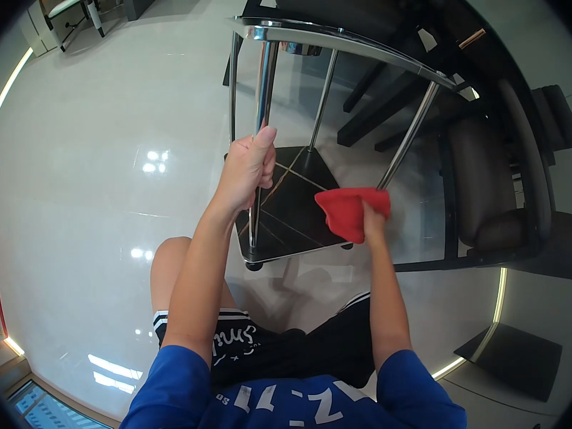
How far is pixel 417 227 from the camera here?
0.951 metres

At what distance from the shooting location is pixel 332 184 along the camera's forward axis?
0.665 meters

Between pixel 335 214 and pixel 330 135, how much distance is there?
0.509 metres

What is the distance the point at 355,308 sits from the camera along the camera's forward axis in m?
0.628

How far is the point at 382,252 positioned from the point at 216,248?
1.139ft

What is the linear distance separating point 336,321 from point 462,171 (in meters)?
0.574

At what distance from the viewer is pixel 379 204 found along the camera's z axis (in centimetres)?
43.8

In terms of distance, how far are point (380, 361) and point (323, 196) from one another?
39.8 cm

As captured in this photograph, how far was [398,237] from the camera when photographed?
0.892m

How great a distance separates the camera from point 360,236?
50.5 centimetres

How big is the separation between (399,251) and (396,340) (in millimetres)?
638

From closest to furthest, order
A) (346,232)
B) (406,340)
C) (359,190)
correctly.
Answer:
(406,340), (359,190), (346,232)

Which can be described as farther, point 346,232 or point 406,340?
point 346,232

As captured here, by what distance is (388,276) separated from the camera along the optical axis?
42.0 centimetres

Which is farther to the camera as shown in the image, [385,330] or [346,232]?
[346,232]

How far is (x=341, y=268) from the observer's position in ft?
2.614

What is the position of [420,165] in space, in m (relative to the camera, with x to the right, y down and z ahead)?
(0.731, -0.269, 1.010)

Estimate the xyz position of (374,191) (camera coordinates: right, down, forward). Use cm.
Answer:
(19.3, -5.0, 44.8)

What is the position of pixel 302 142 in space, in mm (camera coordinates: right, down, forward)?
(65, -287, 842)

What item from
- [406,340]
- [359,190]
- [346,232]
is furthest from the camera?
[346,232]

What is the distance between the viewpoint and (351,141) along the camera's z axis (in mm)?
841

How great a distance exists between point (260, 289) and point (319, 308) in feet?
0.785
